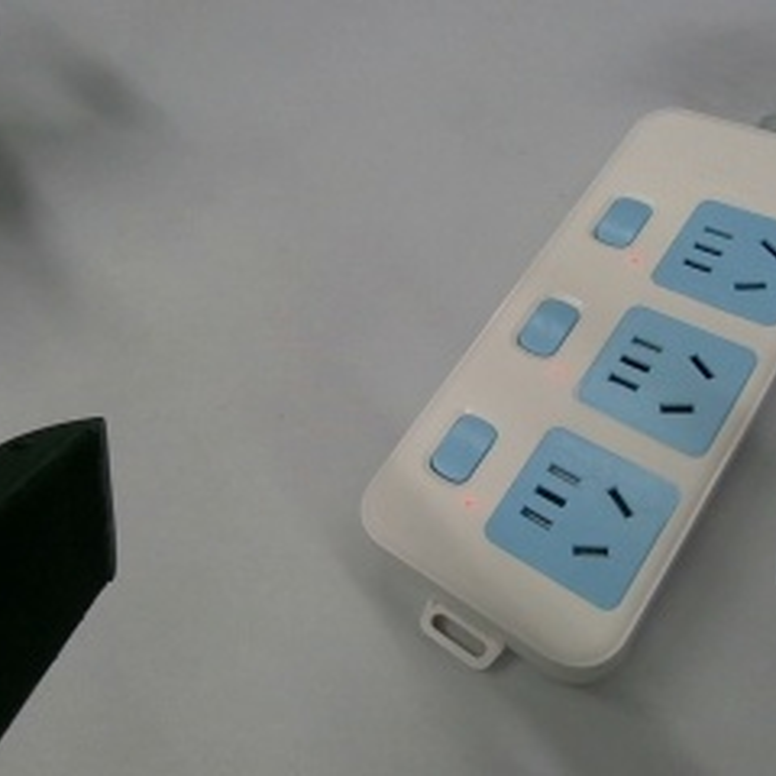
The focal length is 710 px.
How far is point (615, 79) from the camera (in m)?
0.273
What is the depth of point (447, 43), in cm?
31.0
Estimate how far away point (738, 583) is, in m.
0.173
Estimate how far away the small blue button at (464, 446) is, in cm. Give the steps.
Actual size ≈ 1.8 cm
Opposite edges: (444, 477), (482, 421)
Size in the image = √((482 - 444)² + (477 - 421)²) = 68 px
Depth = focal length × actual size / size in the image = 710 × 1.8 / 68 = 18.8 cm
